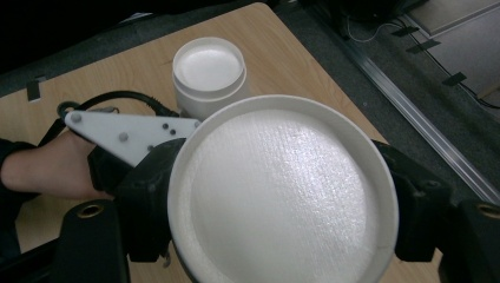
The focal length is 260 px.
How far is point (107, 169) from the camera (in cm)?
20.6
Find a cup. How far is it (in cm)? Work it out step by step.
Pixel: (210, 84)
Edge pixels: (173, 83), (245, 71)
Span in the image = √((245 - 173)² + (83 - 71)²) = 73 px
Real span ≈ 6.2 cm
Distance = focal length × real span / span in the image = 260 × 6.2 / 73 = 22.1 cm
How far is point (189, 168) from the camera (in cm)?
7.8
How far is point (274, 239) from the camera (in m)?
0.071
